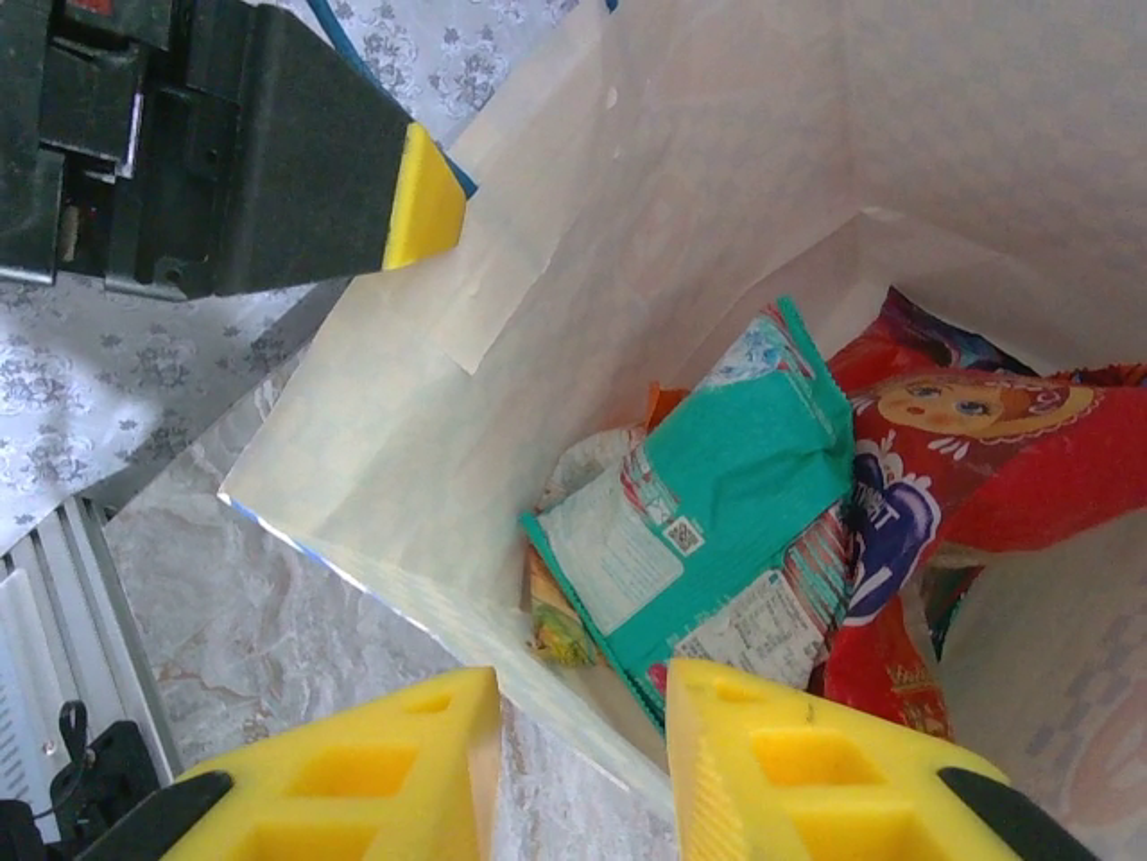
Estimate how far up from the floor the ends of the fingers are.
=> 301 millimetres.
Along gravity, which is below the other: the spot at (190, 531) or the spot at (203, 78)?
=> The spot at (190, 531).
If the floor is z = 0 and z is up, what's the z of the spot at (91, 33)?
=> 347 millimetres.
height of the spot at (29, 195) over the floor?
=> 342 millimetres.
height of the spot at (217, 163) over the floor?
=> 315 millimetres.
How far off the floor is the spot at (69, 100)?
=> 345 millimetres.
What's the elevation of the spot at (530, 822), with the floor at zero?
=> 0 millimetres.
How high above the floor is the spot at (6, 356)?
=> 121 millimetres.
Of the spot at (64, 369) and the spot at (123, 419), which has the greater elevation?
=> The spot at (64, 369).
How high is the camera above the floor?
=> 396 millimetres.
